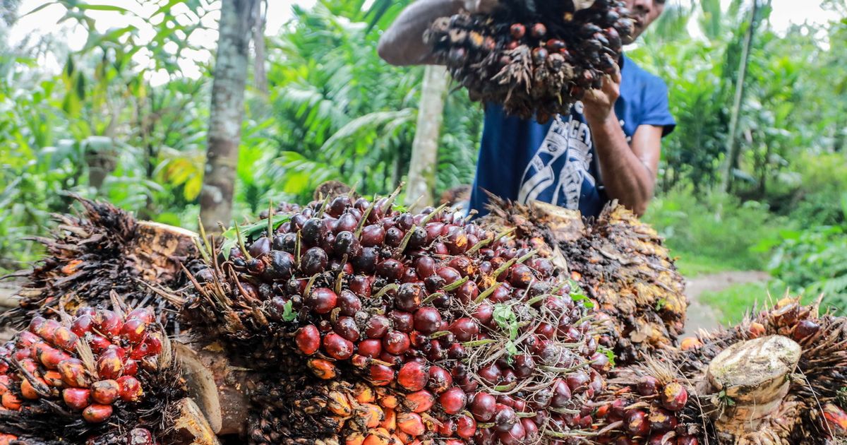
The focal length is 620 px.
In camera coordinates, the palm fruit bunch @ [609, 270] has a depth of 0.935 m.
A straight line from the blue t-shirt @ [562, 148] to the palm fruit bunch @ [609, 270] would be 0.346 m long.
